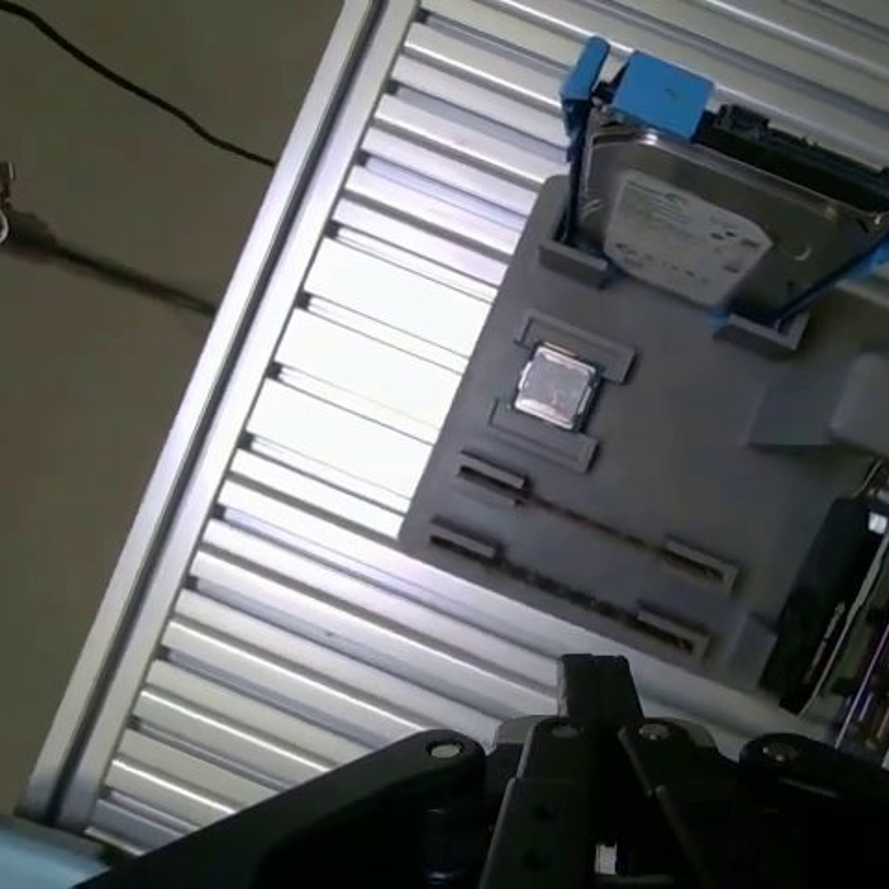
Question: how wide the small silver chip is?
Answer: approx. 35 mm

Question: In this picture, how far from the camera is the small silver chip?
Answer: approx. 355 mm

